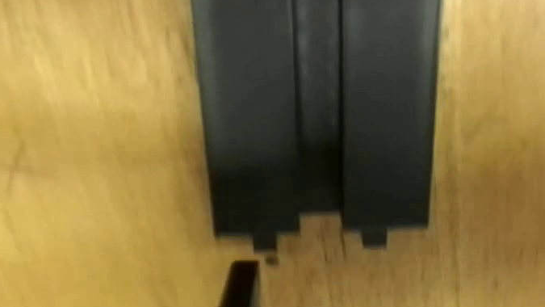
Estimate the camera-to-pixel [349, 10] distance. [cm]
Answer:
15.9 cm
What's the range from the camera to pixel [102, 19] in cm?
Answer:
16.9 cm
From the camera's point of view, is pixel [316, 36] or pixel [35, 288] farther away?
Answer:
Pixel [35, 288]
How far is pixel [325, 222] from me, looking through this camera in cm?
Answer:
18.9 cm
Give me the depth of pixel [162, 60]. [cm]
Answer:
17.2 cm
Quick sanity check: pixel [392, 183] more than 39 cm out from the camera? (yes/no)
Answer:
No
